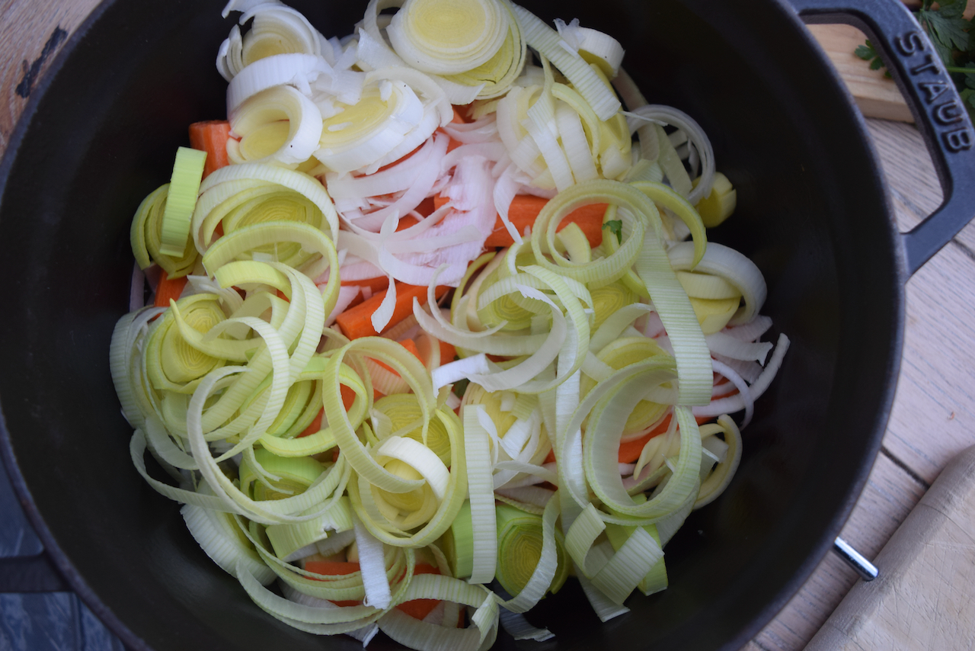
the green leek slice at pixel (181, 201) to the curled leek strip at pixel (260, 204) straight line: 25 millimetres.
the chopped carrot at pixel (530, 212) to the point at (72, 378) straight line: 159 millimetres.
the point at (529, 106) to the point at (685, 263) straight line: 78 millimetres.
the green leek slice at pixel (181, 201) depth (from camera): 255 millimetres.
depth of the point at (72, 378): 235 millimetres.
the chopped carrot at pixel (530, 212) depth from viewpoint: 271 millimetres.
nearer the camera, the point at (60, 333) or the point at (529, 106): The point at (60, 333).
